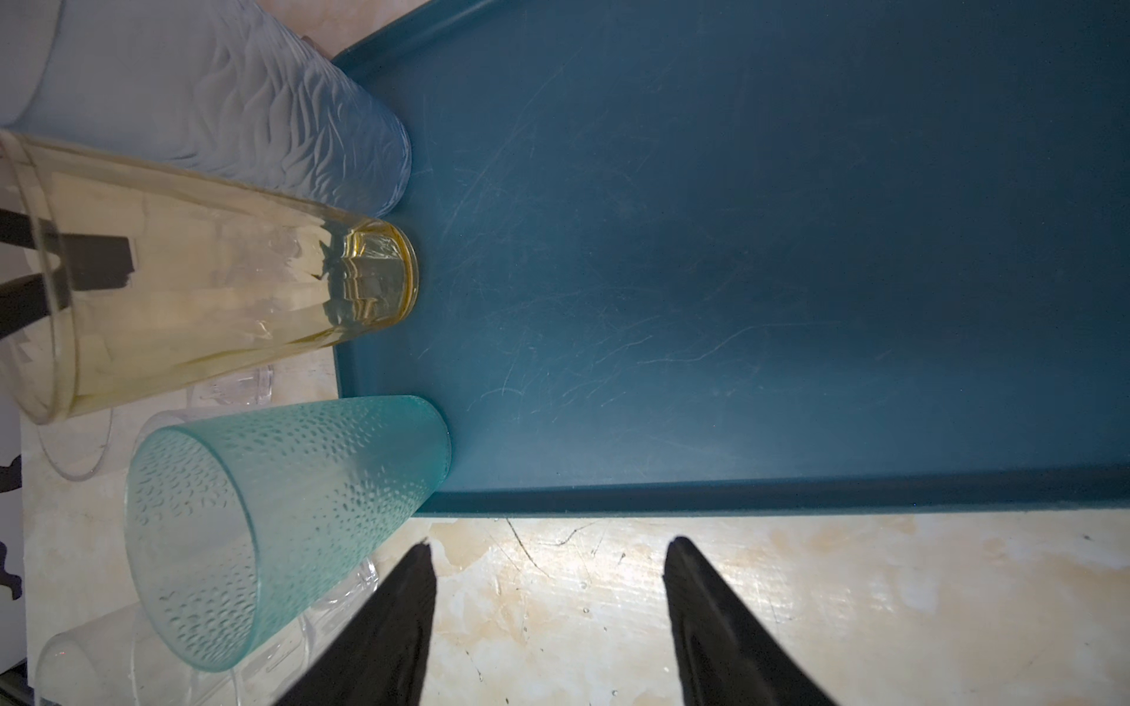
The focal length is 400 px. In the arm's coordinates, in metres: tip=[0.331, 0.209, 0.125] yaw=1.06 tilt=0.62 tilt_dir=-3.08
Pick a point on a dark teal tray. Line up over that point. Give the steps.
Dark teal tray: at (733, 245)
Spot straight below the gripper: (633, 461)
Error right in the image ~ 0.046 m
Error up in the image ~ 0.096 m
Image right, in the arm's axes = (cos(yaw), sin(yaw)) = (cos(1.06), sin(1.06)) = (0.489, 0.872)
Image up, in the arm's axes = (-sin(yaw), cos(yaw)) = (-0.872, 0.489)
Move = error right * image right + error up * image up = 0.046 * (0.489, 0.872) + 0.096 * (-0.872, 0.489) = (-0.061, 0.087) m
Target = tip + move = (0.331, 0.209) + (-0.061, 0.087) = (0.270, 0.296) m
Length of the move = sqrt((-0.061)**2 + 0.087**2) = 0.106 m
Lined up before moving (within 0.02 m)? 0.106 >= 0.02, so no
